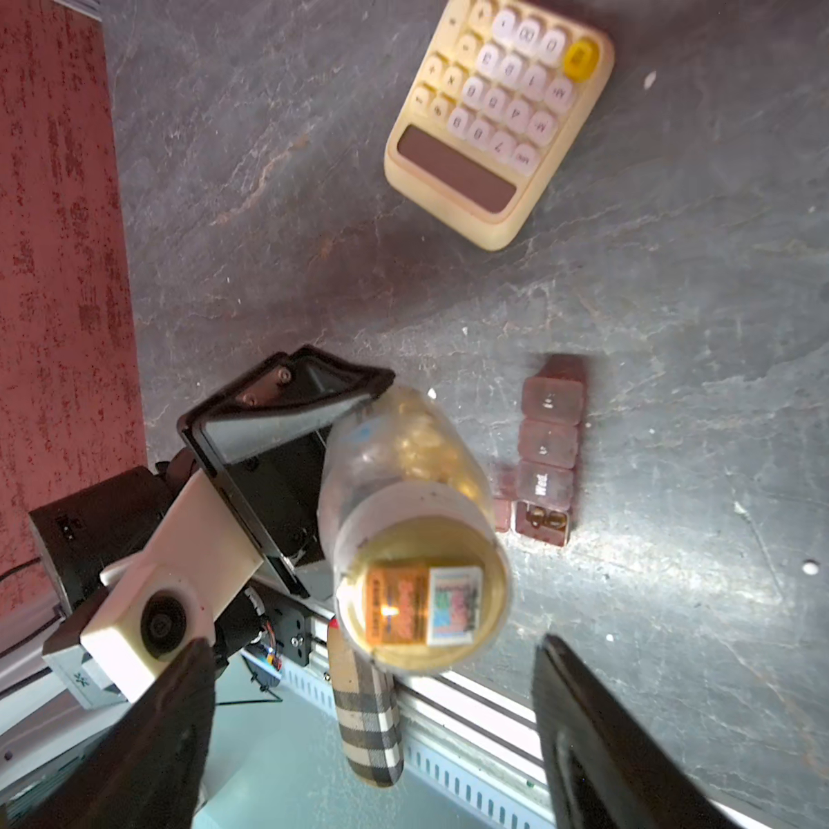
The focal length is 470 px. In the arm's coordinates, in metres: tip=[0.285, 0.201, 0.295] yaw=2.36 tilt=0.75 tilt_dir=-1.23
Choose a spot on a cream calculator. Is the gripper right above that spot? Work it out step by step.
Cream calculator: pixel (515, 70)
Where the gripper would land: (385, 648)
Offset right in the image ≈ -0.080 m (measured in the arm's xy plane; from this camera angle, the point appears right of the landing spot)
Offset up in the image ≈ 0.214 m
Image right, in the arm's axes = (cos(yaw), sin(yaw)) = (cos(2.36), sin(2.36)) = (-0.710, 0.704)
Image up, in the arm's axes = (-sin(yaw), cos(yaw)) = (-0.704, -0.710)
Move = offset right × image right + offset up × image up = -0.080 × (-0.710, 0.704) + 0.214 × (-0.704, -0.710) = (-0.094, -0.208) m
New position = tip + move = (0.285, 0.201) + (-0.094, -0.208) = (0.191, -0.007) m
Length of the move = √((-0.094)² + (-0.208)²) = 0.228 m
Lined up (within 0.02 m)? 0.228 ≥ 0.02, so no
